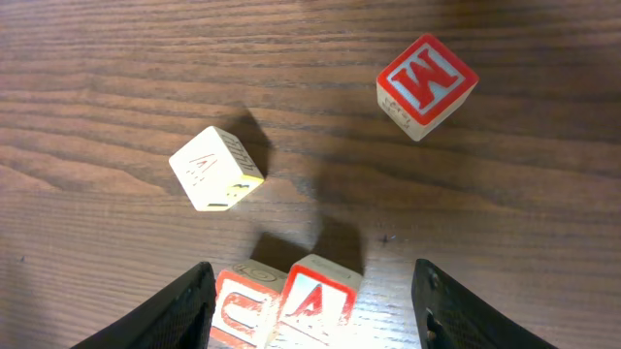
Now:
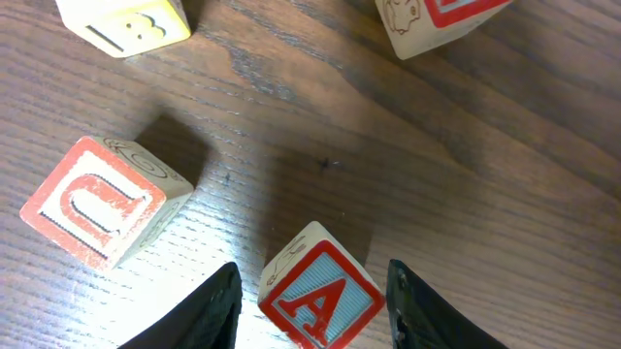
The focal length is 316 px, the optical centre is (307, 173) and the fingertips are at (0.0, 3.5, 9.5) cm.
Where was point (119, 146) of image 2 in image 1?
[242, 268]
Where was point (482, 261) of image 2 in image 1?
[566, 289]
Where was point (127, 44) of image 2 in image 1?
[229, 201]
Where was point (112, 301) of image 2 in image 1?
out of view
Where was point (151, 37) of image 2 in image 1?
[242, 192]
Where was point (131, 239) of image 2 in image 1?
[266, 330]
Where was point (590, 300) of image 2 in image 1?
out of view
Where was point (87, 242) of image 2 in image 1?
[242, 338]
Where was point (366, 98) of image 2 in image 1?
[400, 180]
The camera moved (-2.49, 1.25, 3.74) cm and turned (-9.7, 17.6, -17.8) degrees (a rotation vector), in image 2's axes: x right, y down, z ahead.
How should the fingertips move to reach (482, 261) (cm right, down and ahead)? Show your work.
In image 1: (566, 289)
Lens distortion: small
Corrected for the turn = (566, 289) rotated by (9.7, -17.6, 17.8) degrees = (397, 264)
Parallax in x = 397 − 482 = -85 px
Pixels from centre = 397 − 307 = 90 px
Depth = (focal length × move right − pixels from centre × move ahead) / parallax = (316 × (-2.49) − 90 × 3.74) / (-85) = (-786.84 − 336.6) / (-85) = -1123.44 / (-85) = 13.2 cm
Right of the camera = (x − centre x) × depth / focal length = (482 − 307) × 13.2 / 316 = 7.3 cm
Down from the camera = (y − centre y) × depth / focal length = (261 − 173) × 13.2 / 316 = 3.7 cm
From the fingertips = (right, down, depth) − fingertips = (7.3, 3.7, 13.2) − (0.0, 3.5, 9.5) = (7.3, 0.2, 3.7) cm
Would the fingertips close on that exact spot? no
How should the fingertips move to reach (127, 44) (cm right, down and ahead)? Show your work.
In image 1: (229, 201)
Lens distortion: small
Corrected for the turn = (229, 201) rotated by (9.7, -17.6, 17.8) degrees = (117, 102)
Parallax in y = 102 − 44 = 58 px
Pixels from centre = 102 − 173 = -71 px
Depth = (focal length × move down − pixels from centre × move ahead) / parallax = (316 × 1.25 − (-71) × 3.74) / 58 = (395 − (-265.54)) / 58 = 660.54 / 58 = 11.4 cm
Right of the camera = (x − centre x) × depth / focal length = (127 − 307) × 11.4 / 316 = -6.5 cm
Down from the camera = (y − centre y) × depth / focal length = (44 − 173) × 11.4 / 316 = -4.7 cm
From the fingertips = (right, down, depth) − fingertips = (-6.5, -4.7, 11.4) − (0.0, 3.5, 9.5) = (-6.5, -8.2, 1.9) cm
Would the fingertips close on that exact spot? no
